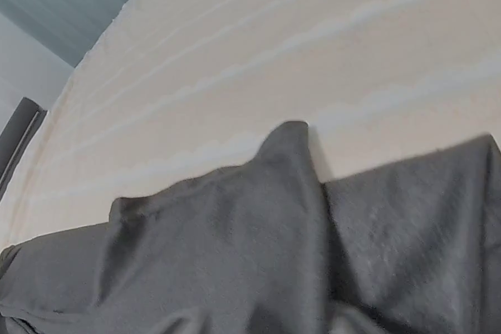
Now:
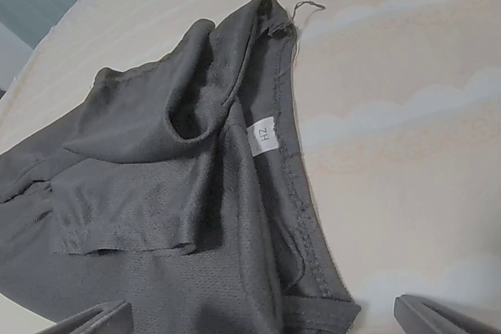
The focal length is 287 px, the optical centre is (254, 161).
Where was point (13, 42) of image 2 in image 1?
[54, 62]
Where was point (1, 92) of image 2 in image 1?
[42, 114]
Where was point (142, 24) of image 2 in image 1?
[186, 85]
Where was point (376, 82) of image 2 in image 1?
out of view
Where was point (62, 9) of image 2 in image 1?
[101, 27]
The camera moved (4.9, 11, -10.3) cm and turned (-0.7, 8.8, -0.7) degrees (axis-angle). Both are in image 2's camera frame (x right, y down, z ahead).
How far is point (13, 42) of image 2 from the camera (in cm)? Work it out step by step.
In image 1: (54, 62)
Lens distortion: too large to triangulate
Estimated depth ≈ 178.6 cm
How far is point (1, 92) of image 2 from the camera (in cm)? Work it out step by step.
In image 1: (42, 114)
Lens distortion: too large to triangulate
Estimated depth ≈ 172.5 cm
